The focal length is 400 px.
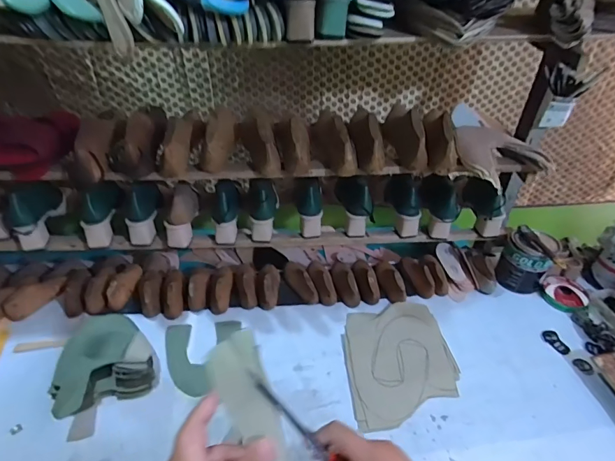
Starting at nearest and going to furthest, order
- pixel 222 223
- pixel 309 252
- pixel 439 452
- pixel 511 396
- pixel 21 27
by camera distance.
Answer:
pixel 21 27
pixel 439 452
pixel 511 396
pixel 222 223
pixel 309 252

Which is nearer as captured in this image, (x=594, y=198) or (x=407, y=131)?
(x=407, y=131)

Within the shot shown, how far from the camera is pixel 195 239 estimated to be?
93.8cm

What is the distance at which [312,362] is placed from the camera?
810mm

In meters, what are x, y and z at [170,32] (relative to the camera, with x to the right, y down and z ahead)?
(-0.210, -0.303, 0.605)

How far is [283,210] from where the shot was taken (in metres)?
1.27

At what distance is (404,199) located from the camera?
92.2cm

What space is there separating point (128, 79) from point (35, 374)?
717mm

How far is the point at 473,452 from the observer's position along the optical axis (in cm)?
67.7

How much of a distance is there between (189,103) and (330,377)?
0.78 metres

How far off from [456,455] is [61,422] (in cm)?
69.5

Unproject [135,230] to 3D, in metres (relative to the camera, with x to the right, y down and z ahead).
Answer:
(-0.386, -0.001, 0.889)

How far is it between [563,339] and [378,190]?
1.910 feet

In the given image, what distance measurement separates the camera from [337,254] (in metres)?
1.22

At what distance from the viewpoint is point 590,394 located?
0.77 m

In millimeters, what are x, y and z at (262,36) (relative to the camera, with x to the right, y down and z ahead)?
(-72, -309, 630)

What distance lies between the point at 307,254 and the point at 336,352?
471 mm

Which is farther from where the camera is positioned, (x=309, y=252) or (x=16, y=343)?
(x=309, y=252)

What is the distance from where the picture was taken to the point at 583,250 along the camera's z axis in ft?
3.41

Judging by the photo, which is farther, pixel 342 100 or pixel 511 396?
pixel 342 100

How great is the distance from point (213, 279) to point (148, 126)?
1.237 ft

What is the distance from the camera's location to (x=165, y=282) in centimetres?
93.4

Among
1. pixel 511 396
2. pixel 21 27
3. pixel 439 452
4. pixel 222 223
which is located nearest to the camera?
pixel 21 27
